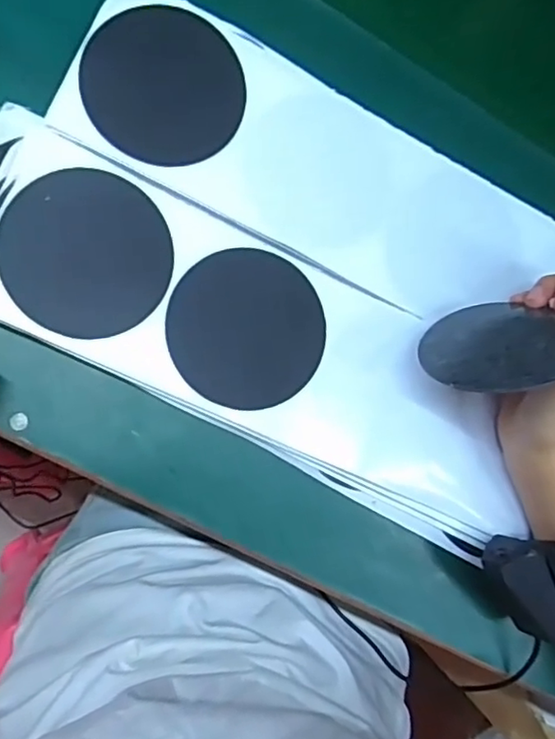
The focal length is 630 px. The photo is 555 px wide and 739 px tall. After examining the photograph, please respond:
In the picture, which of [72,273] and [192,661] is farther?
[192,661]

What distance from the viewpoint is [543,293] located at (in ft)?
1.23

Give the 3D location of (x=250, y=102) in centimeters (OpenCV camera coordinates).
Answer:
(-1.6, -16.2, 39.2)

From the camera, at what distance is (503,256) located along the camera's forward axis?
0.41 meters

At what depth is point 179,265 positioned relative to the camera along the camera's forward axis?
1.228ft

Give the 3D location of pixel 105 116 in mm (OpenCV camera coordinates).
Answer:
(-100, -146, 373)

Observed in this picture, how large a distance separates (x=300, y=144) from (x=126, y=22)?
122mm

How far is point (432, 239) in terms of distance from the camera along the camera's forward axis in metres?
0.41

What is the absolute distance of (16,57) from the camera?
0.39 meters

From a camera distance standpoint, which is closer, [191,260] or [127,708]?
[127,708]

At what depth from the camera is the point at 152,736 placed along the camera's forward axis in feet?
0.96

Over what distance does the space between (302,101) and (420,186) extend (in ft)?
0.30

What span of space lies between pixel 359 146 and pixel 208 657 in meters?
0.35

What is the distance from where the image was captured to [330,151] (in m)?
0.40

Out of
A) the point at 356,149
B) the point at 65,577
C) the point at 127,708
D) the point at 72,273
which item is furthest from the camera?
the point at 65,577

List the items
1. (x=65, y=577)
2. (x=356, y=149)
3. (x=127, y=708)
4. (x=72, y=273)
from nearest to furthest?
(x=127, y=708)
(x=72, y=273)
(x=356, y=149)
(x=65, y=577)

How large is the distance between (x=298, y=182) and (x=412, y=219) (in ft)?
0.25

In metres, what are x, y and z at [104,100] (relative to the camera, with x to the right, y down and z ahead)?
(-0.101, -0.155, 0.374)

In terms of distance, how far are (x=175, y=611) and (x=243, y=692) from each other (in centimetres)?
7.9

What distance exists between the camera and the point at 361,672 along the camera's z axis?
1.536 feet

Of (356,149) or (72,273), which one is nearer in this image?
(72,273)

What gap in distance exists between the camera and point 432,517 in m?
0.40

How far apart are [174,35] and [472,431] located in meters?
0.30
